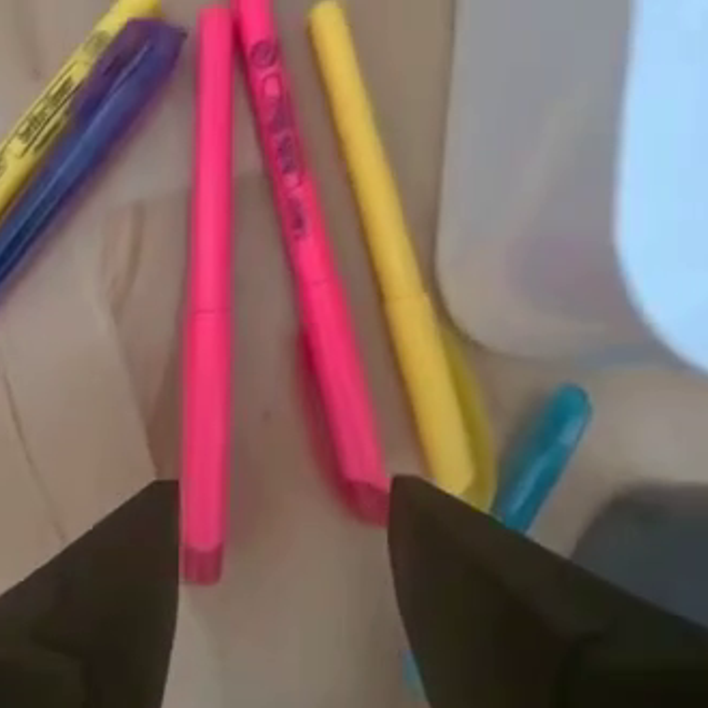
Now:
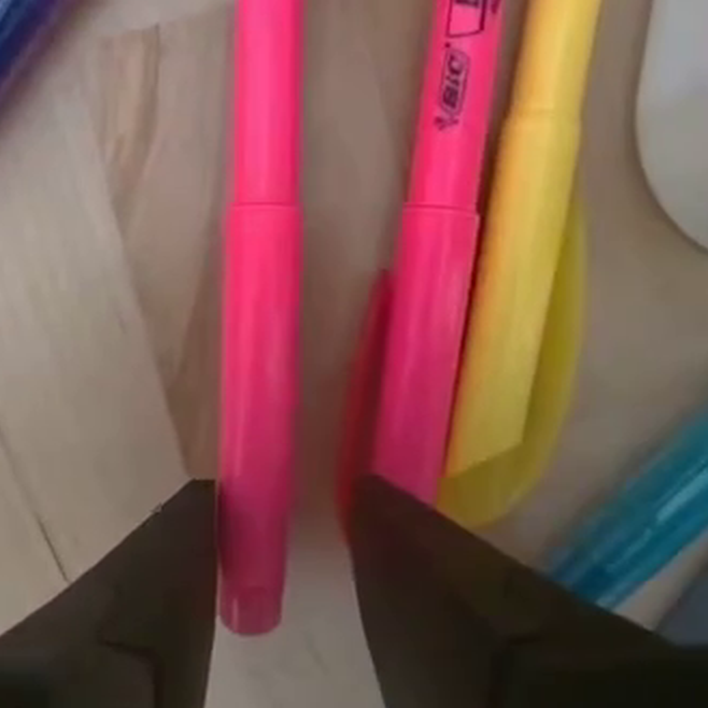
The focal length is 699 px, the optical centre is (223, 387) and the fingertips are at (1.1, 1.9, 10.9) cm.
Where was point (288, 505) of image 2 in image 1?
[230, 492]
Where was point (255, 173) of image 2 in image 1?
[206, 292]
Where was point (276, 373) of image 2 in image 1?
[219, 412]
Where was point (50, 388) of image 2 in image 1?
[65, 426]
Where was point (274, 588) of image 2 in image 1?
[218, 553]
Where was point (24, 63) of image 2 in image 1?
[59, 221]
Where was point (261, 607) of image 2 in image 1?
[211, 566]
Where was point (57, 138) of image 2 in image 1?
[75, 268]
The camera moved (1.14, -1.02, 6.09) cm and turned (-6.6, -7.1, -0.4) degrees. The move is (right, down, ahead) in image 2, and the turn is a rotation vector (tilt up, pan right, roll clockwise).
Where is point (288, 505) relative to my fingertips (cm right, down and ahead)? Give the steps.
Match in image 1: (230, 492)
Lens distortion: small
With the camera's turn undone = (230, 492) rotated by (6.6, 7.1, 0.4) degrees = (316, 412)
Disparity in y = 412 - 505 = -93 px
Pixels from centre = 412 - 387 = 25 px
Depth = (focal length * move down - pixels from centre * move ahead) / disparity = (699 * (-1.02) - 25 * 6.09) / (-93) = (-712.98 - 152.25) / (-93) = -865.23 / (-93) = 9.3 cm
Right of the camera = (x - centre x) * depth / focal length = (288 - 223) * 9.3 / 699 = 0.9 cm
Down from the camera = (y - centre y) * depth / focal length = (505 - 387) * 9.3 / 699 = 1.6 cm
Offset = (right, down, depth) - fingertips = (0.9, 1.6, 9.3) - (1.1, 1.9, 10.9) = (-0.2, -0.3, -1.6) cm
If I closed now, would that point be between the fingertips? yes
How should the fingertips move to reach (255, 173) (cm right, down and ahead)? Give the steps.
Match in image 1: (206, 292)
Lens distortion: small
With the camera's turn undone = (206, 292) rotated by (6.6, 7.1, 0.4) degrees = (295, 208)
Disparity in x = 295 - 255 = 40 px
Pixels from centre = 295 - 223 = 72 px
Depth = (focal length * move right - pixels from centre * move ahead) / disparity = (699 * 1.14 - 72 * 6.09) / 40 = (796.86 - 438.48) / 40 = 358.38 / 40 = 9.0 cm
Right of the camera = (x - centre x) * depth / focal length = (255 - 223) * 9.0 / 699 = 0.4 cm
Down from the camera = (y - centre y) * depth / focal length = (173 - 387) * 9.0 / 699 = -2.8 cm
Offset = (right, down, depth) - fingertips = (0.4, -2.8, 9.0) - (1.1, 1.9, 10.9) = (-0.7, -4.7, -1.9) cm
If I closed now, would that point be between the fingertips? no
